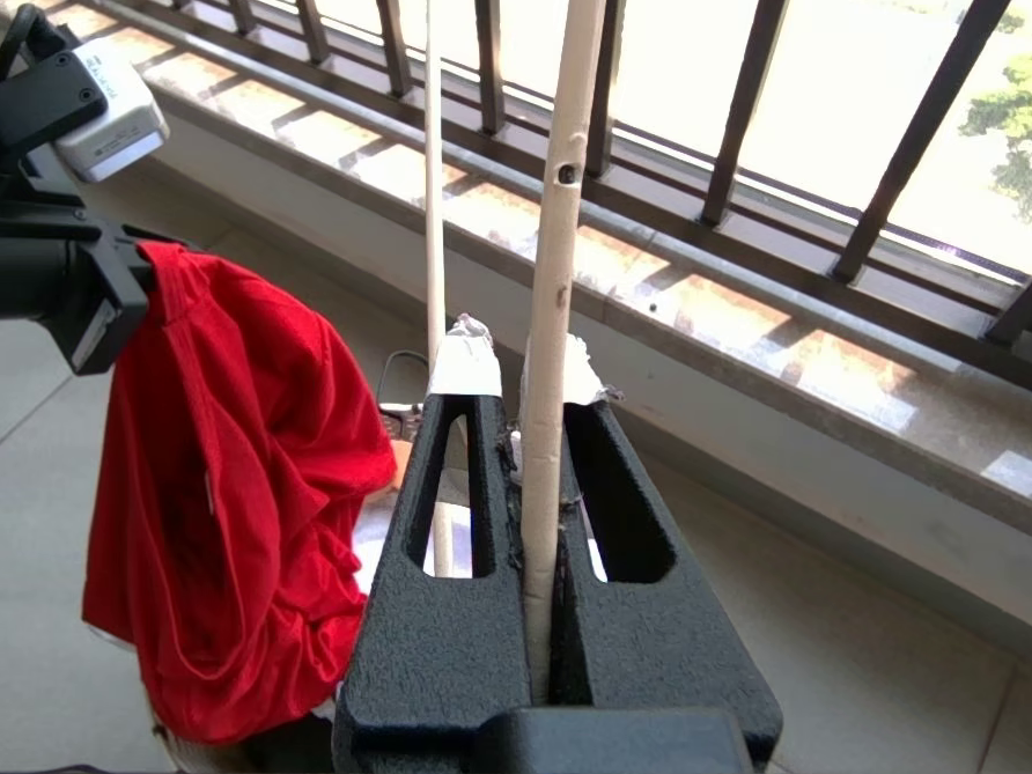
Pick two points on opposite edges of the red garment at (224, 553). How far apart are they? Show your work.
True size ≈ 28.7 cm
Endpoints: (184, 737), (283, 292)
Size in pixels = √((283 − 184)² + (737 − 292)²) = 456 px
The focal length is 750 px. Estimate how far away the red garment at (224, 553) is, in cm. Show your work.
Distance from the camera = focal length × true size ÷ size in pixels = 750 × 28.7 ÷ 456 = 47.2 cm
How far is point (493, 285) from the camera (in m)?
0.87
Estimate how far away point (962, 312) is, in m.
0.63
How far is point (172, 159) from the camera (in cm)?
118.8
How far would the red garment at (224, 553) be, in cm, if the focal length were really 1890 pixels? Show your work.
Distance from the camera = focal length × true size ÷ size in pixels = 1890 × 28.7 ÷ 456 = 119.0 cm
